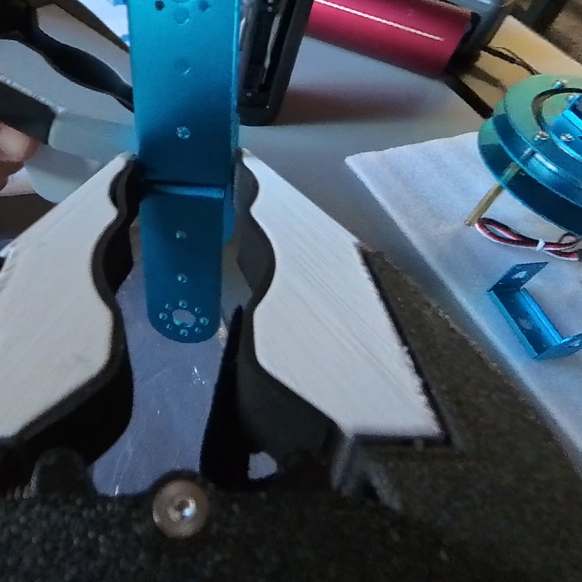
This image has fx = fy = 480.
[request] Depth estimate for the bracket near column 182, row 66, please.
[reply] About 4.3 in
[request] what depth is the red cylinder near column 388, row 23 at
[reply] About 16.0 in
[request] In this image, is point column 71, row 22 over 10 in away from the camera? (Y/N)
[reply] N
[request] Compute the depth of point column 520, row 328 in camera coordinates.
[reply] About 11.8 in
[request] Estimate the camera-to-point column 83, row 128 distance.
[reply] About 5.8 in
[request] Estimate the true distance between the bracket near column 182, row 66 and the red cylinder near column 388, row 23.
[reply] About 14.4 in
